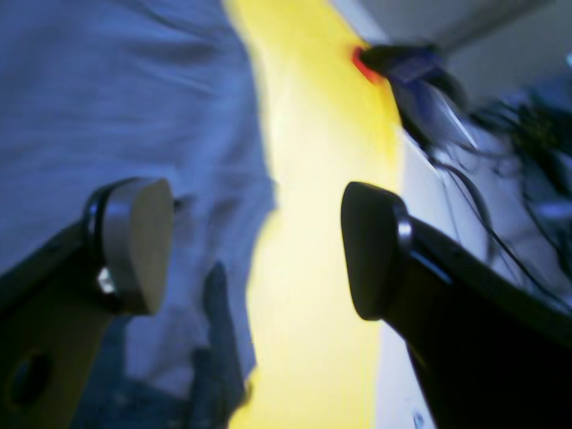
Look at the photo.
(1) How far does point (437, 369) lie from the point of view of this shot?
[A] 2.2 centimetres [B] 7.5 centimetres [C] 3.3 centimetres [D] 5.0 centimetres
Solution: B
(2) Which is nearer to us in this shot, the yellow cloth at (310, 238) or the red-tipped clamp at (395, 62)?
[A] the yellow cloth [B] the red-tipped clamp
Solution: A
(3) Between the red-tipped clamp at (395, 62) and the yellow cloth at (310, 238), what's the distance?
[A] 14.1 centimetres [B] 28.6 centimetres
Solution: B
